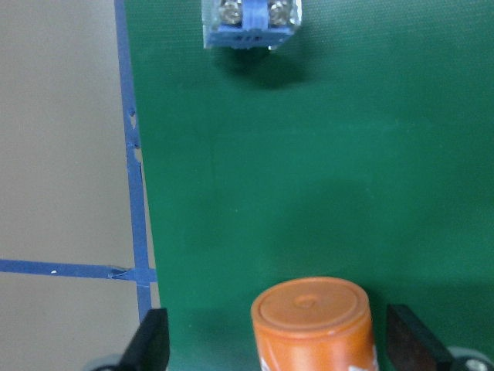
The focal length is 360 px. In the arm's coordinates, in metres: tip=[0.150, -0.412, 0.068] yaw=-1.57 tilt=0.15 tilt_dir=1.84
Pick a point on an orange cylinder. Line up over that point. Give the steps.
Orange cylinder: pixel (312, 310)
Where the gripper would land: (275, 317)
Error right in the image ≈ 0.016 m
Error up in the image ≈ 0.011 m
Image right, in the arm's axes = (cos(yaw), sin(yaw)) = (cos(-1.57), sin(-1.57)) = (0.001, -1.000)
Image up, in the arm's axes = (-sin(yaw), cos(yaw)) = (1.000, 0.001)
Move = error right × image right + error up × image up = 0.016 × (0.001, -1.000) + 0.011 × (1.000, 0.001) = (0.011, -0.016) m
New position = tip + move = (0.150, -0.412) + (0.011, -0.016) = (0.161, -0.428) m
Length of the move = √(0.011² + (-0.016)²) = 0.019 m
Lined up before the move (within 0.02 m)? 0.019 < 0.02, so yes
